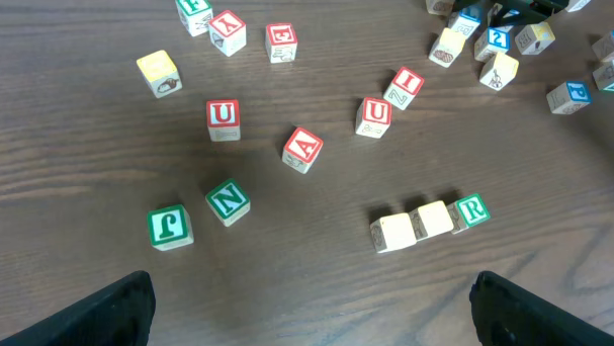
* **point [190, 334] z distance from camera:** 272 mm.
* **distance camera to point [591, 279]:** 350 mm.
* **depth reading for point [404, 206]:** 345 mm.
* **viewer distance to point [236, 193]:** 292 mm.
* **farther one between point [201, 280] and point [388, 106]:** Point [388, 106].
* **range to point [304, 97]:** 374 mm.
* **point [404, 206] ↔ point [236, 193] distance:** 174 mm.
